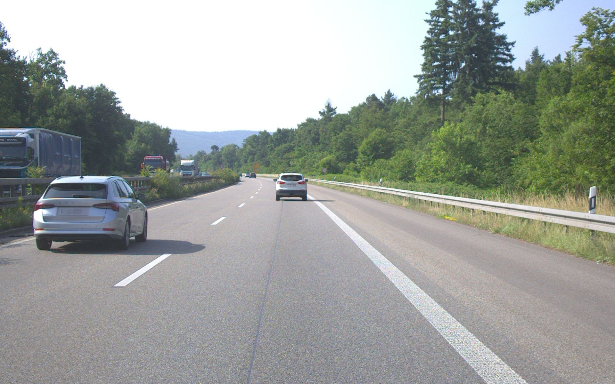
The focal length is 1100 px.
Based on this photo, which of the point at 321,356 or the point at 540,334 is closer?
the point at 321,356

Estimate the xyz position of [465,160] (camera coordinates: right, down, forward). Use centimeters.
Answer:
(1080, -185, 7408)

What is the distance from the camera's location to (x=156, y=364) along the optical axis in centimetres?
894

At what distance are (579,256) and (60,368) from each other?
14.3 m

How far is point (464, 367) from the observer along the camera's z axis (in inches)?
347

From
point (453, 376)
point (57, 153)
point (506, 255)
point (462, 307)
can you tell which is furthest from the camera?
point (57, 153)

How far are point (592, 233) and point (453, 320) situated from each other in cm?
1176

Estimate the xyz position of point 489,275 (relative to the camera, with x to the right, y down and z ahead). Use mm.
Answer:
(2898, 1357, 17246)

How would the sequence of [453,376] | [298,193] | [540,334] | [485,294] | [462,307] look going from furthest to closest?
1. [298,193]
2. [485,294]
3. [462,307]
4. [540,334]
5. [453,376]

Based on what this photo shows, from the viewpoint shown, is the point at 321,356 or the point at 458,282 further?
the point at 458,282

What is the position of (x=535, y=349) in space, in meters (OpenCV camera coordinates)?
(2.10, 1.47, 10.04)

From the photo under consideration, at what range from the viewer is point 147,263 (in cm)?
1850

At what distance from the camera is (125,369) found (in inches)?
339

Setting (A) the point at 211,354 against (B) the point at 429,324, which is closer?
(A) the point at 211,354

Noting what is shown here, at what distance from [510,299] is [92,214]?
8.21 metres

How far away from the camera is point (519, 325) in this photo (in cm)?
1145

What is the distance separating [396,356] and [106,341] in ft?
8.77

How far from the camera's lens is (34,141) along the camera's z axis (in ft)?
204

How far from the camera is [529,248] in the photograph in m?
23.5

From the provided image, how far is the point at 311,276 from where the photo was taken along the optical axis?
16.6m

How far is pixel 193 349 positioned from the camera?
960 cm

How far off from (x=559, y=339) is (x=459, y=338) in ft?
3.11

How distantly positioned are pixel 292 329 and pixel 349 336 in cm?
72
